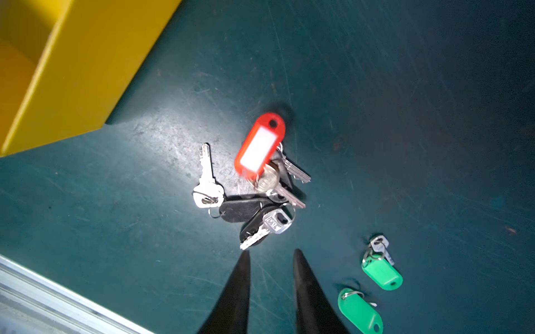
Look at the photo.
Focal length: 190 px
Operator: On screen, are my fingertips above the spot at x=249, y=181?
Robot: No
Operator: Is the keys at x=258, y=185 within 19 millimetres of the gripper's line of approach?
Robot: Yes
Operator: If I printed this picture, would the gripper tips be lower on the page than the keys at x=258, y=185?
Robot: Yes
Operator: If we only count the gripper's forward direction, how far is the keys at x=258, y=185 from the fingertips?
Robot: 63 millimetres
